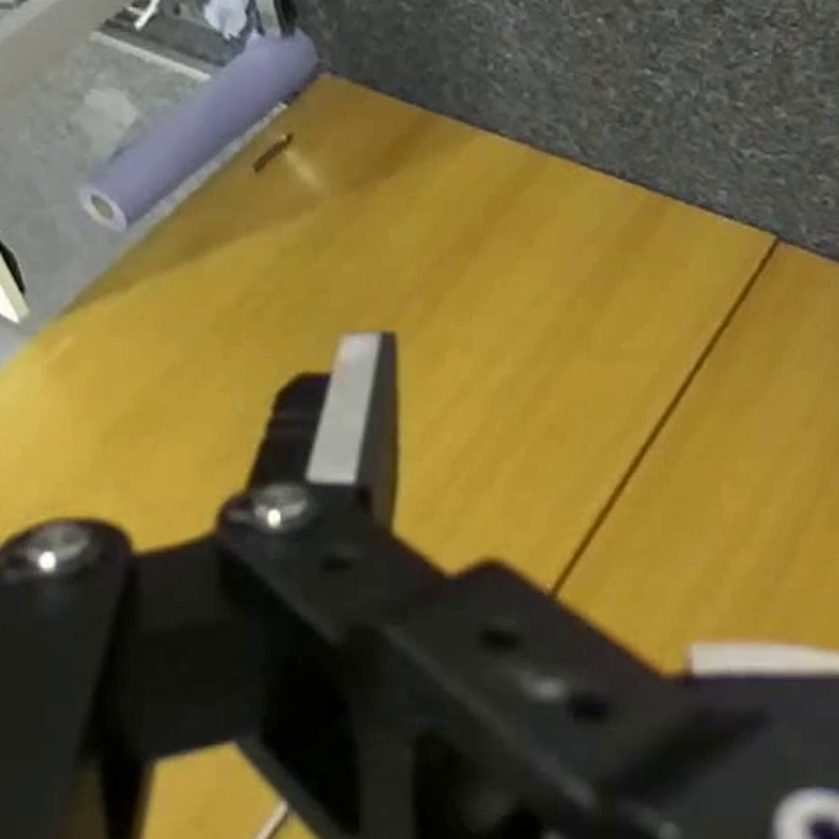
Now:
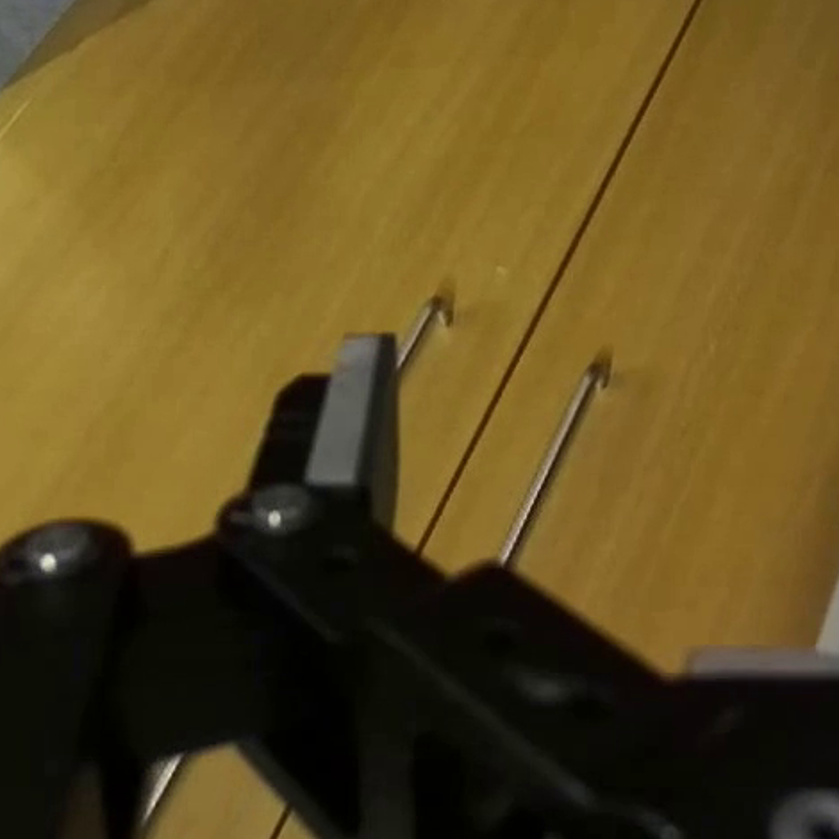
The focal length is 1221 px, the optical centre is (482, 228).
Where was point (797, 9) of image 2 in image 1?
[816, 350]
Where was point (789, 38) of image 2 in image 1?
[806, 378]
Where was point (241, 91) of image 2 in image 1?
[278, 355]
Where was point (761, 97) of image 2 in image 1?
[773, 433]
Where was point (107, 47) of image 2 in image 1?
[160, 293]
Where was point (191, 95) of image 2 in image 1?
[231, 352]
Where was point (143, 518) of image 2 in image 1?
hidden
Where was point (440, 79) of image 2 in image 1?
[468, 370]
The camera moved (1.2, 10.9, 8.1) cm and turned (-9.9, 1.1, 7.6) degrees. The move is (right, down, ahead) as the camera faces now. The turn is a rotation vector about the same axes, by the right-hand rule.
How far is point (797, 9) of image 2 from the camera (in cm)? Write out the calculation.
Match in image 1: (816, 350)
Lens distortion: small
With the camera's turn undone = (816, 350) rotated by (9.9, -1.1, -7.6) degrees = (790, 95)
Disparity in y = 95 - 9 = 86 px
Pixels from centre = 95 - 228 = -133 px
Depth = (focal length × move down - pixels from centre × move ahead) / disparity = (1221 × 10.9 - (-133) × 8.1) / 86 = (13308.9 - (-1077.3)) / 86 = 14386.2 / 86 = 167.3 cm
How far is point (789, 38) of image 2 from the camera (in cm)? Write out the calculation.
Match in image 1: (806, 378)
Lens distortion: small
With the camera's turn undone = (806, 378) rotated by (9.9, -1.1, -7.6) degrees = (783, 124)
Disparity in y = 124 - 38 = 86 px
Pixels from centre = 124 - 228 = -104 px
Depth = (focal length × move down - pixels from centre × move ahead) / disparity = (1221 × 10.9 - (-104) × 8.1) / 86 = (13308.9 - (-842.4)) / 86 = 14151.3 / 86 = 164.5 cm
